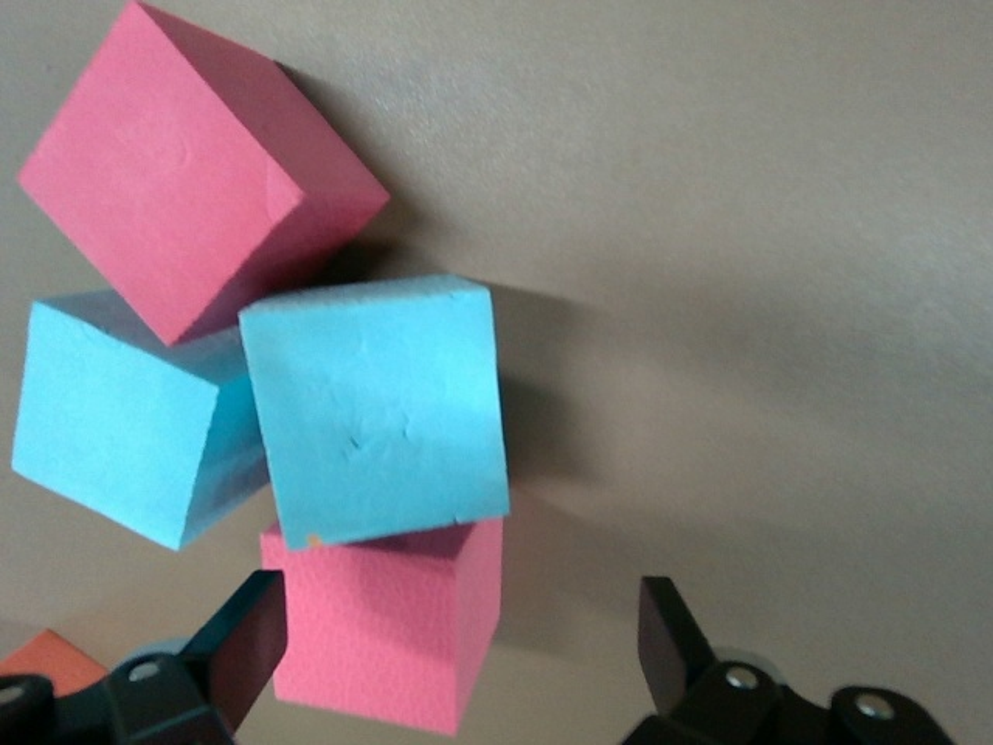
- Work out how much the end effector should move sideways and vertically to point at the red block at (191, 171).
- 6.6 cm left, 11.4 cm up.
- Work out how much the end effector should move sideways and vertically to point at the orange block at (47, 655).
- 20.5 cm left, 7.9 cm down.
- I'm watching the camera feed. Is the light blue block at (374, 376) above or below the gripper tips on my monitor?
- Above.
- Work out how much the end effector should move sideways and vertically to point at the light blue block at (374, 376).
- 2.0 cm left, 6.4 cm up.
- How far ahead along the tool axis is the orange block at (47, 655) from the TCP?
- 11.1 cm.
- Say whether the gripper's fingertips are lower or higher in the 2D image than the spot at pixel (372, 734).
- Higher.
